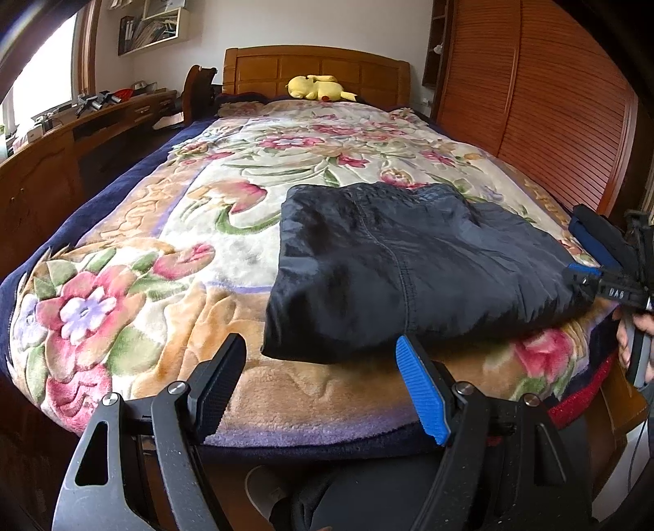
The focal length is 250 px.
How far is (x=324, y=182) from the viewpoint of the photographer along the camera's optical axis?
0.482m

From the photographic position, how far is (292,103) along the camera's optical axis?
1.288 m

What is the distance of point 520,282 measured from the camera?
185mm

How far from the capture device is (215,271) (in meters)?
0.264

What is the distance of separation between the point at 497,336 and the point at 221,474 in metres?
0.257

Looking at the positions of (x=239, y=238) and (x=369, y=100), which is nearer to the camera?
(x=239, y=238)

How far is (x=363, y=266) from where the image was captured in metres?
0.173

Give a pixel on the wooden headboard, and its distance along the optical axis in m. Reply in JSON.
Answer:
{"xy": [315, 70], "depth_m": 1.385}

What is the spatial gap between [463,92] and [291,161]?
4.689 ft

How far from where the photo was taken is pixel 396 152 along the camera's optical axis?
712 mm

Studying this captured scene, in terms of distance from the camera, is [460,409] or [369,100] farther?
[369,100]

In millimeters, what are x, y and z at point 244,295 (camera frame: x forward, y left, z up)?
(231, 72, -20)

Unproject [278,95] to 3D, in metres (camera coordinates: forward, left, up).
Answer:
(1.451, 0.296, 1.285)

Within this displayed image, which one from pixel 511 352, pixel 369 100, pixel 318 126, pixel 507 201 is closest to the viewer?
pixel 511 352

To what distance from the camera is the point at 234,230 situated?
337 mm

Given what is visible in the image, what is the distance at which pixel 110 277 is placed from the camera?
233mm

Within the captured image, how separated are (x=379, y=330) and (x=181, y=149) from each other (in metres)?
0.810

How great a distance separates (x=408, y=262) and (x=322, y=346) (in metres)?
0.093

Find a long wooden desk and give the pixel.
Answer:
[61,151]

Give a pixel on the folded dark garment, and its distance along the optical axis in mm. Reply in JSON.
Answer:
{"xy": [413, 266], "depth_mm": 181}
